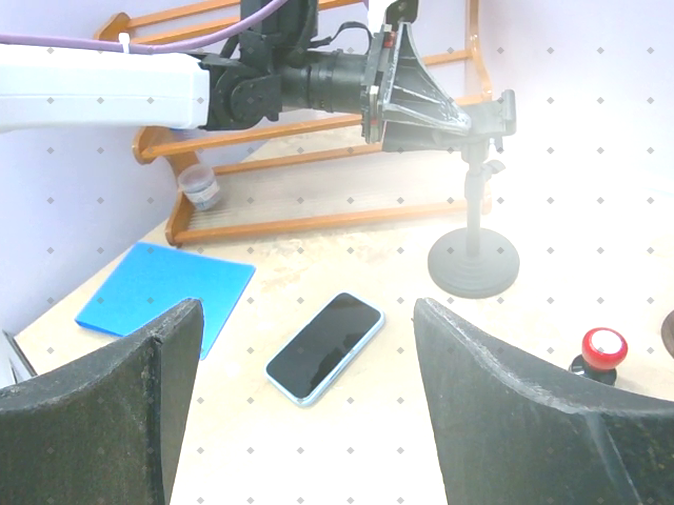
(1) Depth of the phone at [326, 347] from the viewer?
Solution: roughly 54.3 cm
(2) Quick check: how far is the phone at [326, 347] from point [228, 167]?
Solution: roughly 42.7 cm
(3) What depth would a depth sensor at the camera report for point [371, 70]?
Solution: roughly 42.0 cm
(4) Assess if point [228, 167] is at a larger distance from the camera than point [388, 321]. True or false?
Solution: true
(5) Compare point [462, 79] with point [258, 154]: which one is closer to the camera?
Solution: point [462, 79]
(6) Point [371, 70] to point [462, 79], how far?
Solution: roughly 31.5 cm
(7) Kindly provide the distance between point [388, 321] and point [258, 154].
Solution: roughly 45.5 cm
